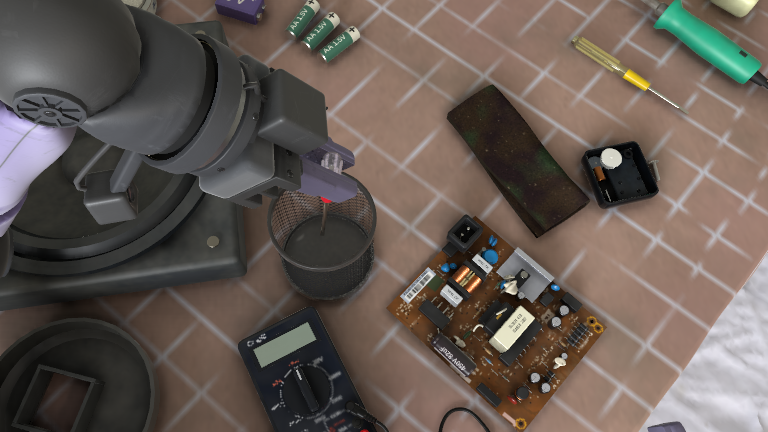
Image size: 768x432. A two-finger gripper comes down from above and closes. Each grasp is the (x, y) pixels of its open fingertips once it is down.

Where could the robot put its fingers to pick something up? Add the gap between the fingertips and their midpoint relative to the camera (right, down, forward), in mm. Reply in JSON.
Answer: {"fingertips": [[478, 179], [547, 139]], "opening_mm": 83, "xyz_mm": [125, -54, 590]}

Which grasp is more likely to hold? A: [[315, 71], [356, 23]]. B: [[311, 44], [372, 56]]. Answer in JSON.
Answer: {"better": "A", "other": "blocked"}

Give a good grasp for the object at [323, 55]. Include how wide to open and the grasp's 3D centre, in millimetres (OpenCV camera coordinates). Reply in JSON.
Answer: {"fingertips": [[314, 67], [362, 29]], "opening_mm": 69, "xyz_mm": [-46, -173, 631]}

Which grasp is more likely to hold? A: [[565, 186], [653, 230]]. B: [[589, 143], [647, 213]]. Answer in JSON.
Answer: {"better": "B", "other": "slips"}

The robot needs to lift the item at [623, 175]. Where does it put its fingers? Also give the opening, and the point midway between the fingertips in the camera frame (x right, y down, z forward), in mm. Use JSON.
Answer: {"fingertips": [[578, 149], [656, 204]], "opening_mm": 88, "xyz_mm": [223, -38, 586]}

